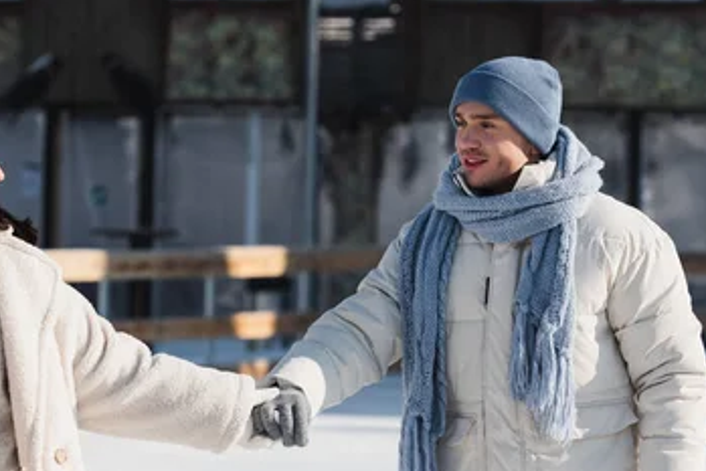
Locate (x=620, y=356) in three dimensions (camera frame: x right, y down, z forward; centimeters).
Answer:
(50, 23, 746)

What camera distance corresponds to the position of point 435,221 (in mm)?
7474

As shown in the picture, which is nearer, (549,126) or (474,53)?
(549,126)

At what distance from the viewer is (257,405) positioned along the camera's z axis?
7659 millimetres

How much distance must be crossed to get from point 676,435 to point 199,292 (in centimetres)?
3291

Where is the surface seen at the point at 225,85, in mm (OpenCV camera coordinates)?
(-1257, -1477, 39608)

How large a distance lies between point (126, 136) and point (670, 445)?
108 ft

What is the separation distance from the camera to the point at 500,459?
24.0ft

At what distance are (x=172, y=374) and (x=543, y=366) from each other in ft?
2.45

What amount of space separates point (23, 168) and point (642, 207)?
21.9 feet

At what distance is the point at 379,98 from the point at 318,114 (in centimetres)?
71

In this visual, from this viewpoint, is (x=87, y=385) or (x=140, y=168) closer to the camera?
(x=87, y=385)

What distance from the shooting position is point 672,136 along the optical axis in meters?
37.5

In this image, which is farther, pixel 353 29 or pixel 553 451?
pixel 353 29

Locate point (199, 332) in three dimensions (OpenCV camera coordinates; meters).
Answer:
(-1.00, 0.63, 26.16)

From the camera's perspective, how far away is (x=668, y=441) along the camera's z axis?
23.8 ft

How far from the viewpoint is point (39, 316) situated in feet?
23.2

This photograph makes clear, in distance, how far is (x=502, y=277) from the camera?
24.2ft

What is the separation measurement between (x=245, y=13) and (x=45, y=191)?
2673 mm

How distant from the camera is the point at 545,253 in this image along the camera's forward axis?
288 inches

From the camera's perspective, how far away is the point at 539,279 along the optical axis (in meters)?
7.27
